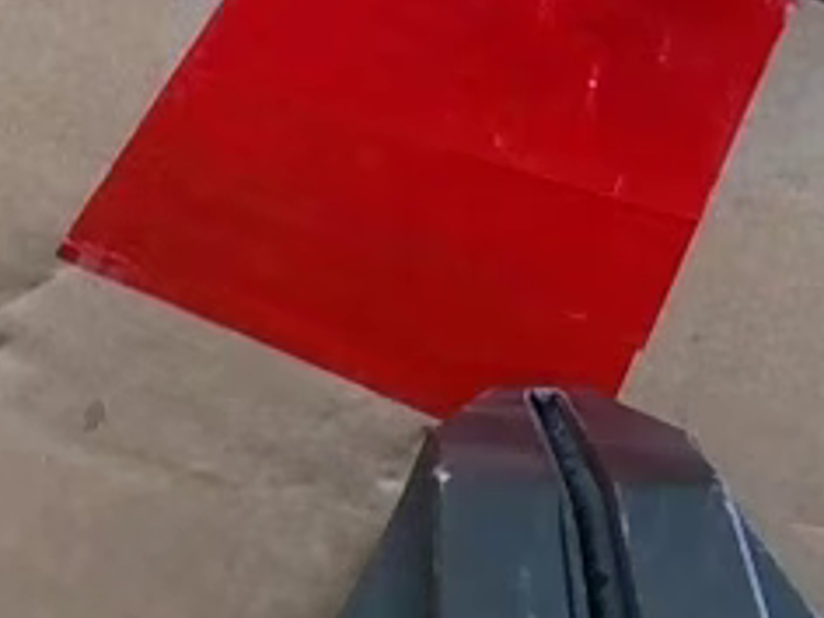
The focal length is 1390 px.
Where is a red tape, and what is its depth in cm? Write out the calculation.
Position in the image: (427, 165)
Edges: (207, 29), (693, 233)
Apparent span = √((693 − 207)² + (233 − 29)²) = 527 px
Physical span ≈ 4.6 cm
Distance from the camera = focal length × physical span ÷ apparent span = 1390 × 4.6 ÷ 527 = 12.1 cm
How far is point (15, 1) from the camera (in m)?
0.120
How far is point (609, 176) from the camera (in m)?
0.119
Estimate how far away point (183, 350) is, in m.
0.107
